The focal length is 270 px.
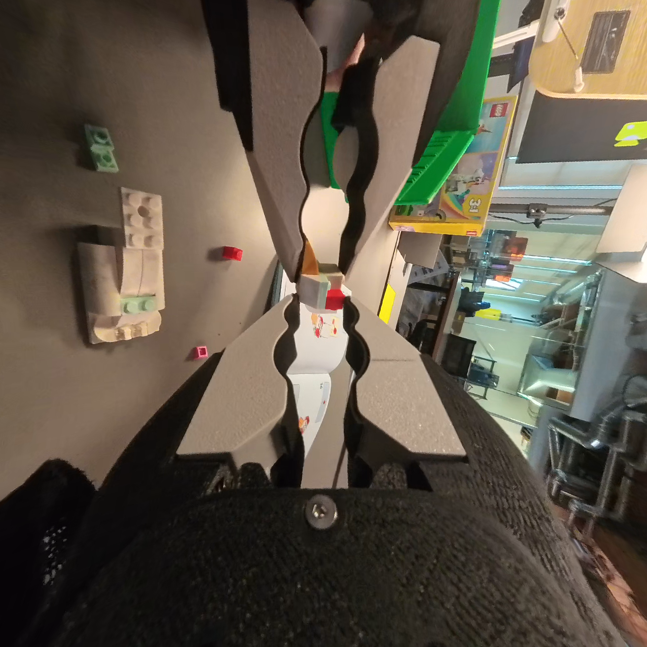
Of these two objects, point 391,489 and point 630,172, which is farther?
point 630,172

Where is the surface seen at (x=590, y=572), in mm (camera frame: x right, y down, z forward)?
(3137, 2927, 3193)

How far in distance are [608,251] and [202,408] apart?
2.873 feet

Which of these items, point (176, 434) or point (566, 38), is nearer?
point (176, 434)

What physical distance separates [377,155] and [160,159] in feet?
0.37

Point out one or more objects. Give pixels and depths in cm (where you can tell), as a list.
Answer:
- white sub-build (122,276): 12.2 cm
- yellow set box (455,196): 41.0 cm
- small pink brick (201,351)
- open instruction booklet (318,350): 31.7 cm
- red stud (334,299): 14.1 cm
- mint two-stud plate (100,149): 11.9 cm

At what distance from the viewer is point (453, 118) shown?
1.310 feet

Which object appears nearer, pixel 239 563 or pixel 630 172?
pixel 239 563

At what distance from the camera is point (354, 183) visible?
0.421ft

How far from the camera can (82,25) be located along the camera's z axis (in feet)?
0.36

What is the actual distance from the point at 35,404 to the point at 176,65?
0.585 feet

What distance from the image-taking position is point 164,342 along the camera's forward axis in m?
0.17

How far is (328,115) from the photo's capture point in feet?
0.78

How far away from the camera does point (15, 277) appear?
0.11 m

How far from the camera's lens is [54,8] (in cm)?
10.1

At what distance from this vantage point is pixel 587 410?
3837 millimetres

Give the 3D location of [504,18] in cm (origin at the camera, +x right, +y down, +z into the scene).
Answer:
(137.8, -232.1, 206.5)

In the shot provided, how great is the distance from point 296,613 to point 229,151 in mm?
214
